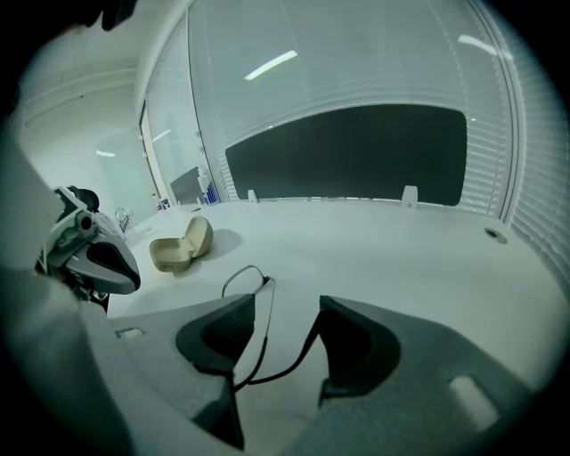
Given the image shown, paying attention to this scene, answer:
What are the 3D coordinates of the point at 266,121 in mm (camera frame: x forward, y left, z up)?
(406, 73, 386)

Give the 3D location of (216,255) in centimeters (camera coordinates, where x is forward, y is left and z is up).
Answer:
(25.4, 14.3, -5.3)

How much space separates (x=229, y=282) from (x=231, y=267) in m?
0.035

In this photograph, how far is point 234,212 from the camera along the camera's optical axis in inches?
19.87

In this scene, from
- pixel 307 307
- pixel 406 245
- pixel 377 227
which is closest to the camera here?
pixel 307 307

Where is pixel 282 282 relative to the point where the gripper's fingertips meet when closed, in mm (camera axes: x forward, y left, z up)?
(64, -1, -18)

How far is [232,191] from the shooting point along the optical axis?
26.65 inches

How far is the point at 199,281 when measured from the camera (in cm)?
19.2

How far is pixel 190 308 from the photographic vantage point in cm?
6.5

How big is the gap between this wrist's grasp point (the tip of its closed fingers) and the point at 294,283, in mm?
63

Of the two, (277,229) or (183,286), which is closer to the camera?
(183,286)

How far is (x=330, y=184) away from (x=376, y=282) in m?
0.310

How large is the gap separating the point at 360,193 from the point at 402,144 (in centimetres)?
16.7

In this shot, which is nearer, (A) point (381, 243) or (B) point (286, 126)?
(A) point (381, 243)

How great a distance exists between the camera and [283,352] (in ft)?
0.312

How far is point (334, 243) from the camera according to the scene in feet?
0.726

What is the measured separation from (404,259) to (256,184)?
0.520 meters

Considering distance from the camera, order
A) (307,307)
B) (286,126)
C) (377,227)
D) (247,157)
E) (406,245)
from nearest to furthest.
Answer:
(307,307) → (406,245) → (377,227) → (286,126) → (247,157)

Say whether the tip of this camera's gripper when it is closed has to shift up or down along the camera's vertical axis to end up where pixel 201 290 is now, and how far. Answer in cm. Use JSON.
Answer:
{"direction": "down", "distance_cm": 4.1}

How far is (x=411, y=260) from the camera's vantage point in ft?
0.488

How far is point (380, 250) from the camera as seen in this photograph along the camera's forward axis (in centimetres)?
18.1

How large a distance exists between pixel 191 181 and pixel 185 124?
0.393 metres

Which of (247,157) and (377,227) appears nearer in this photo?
(377,227)

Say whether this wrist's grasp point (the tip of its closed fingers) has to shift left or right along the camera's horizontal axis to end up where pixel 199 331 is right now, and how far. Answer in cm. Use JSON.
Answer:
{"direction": "left", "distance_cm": 3.4}

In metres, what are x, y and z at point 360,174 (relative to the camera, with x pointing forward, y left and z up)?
(0.320, -0.195, 0.147)

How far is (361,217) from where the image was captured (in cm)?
28.0

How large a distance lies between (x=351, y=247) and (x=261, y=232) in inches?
7.60
